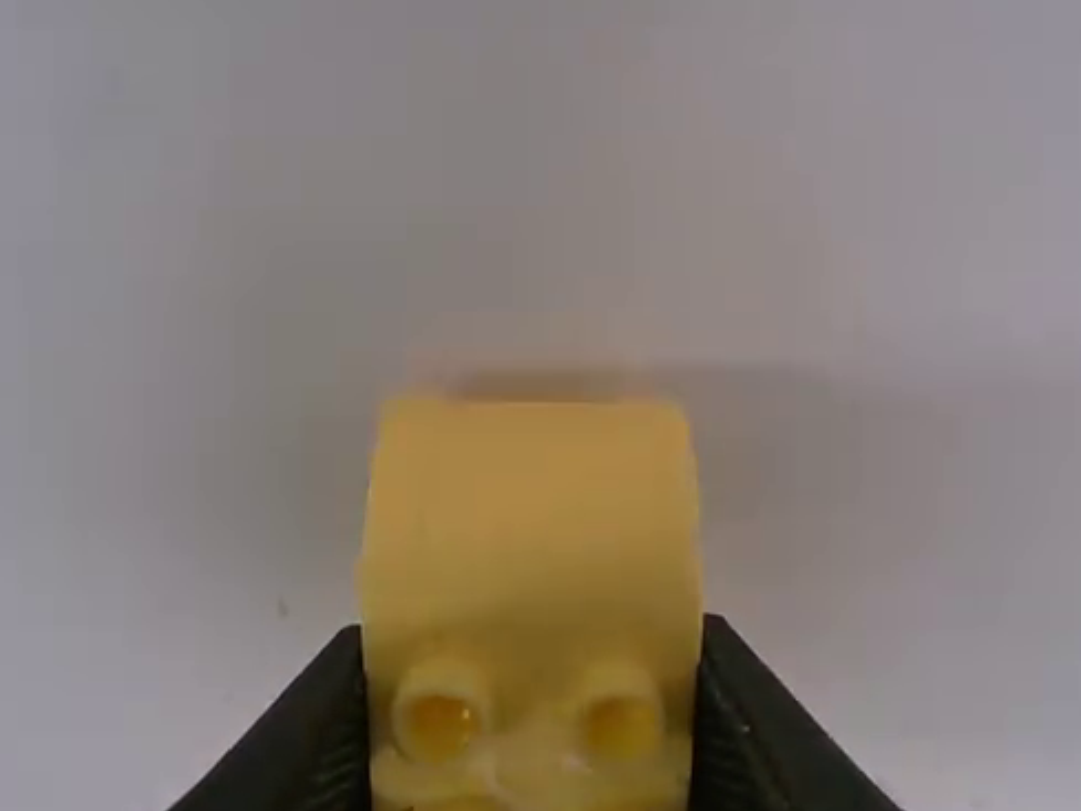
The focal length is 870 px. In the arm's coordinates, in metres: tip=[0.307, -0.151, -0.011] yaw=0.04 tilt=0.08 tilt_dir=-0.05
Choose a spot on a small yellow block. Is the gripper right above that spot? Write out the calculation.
Small yellow block: pixel (531, 515)
Going straight down, the gripper lands at: (536, 668)
Offset right in the image ≈ 0.000 m
Offset up in the image ≈ 0.022 m
Image right, in the arm's axes = (cos(yaw), sin(yaw)) = (cos(0.04), sin(0.04)) = (0.999, 0.040)
Image up, in the arm's axes = (-sin(yaw), cos(yaw)) = (-0.040, 0.999)
Move = offset right × image right + offset up × image up = 0.000 × (0.999, 0.040) + 0.022 × (-0.040, 0.999) = (-0.001, 0.022) m
Target = tip + move = (0.307, -0.151) + (-0.001, 0.022) = (0.306, -0.129) m
Length of the move = √((-0.001)² + 0.022²) = 0.022 m
Lined up (within 0.02 m)? 0.022 ≥ 0.02, so no
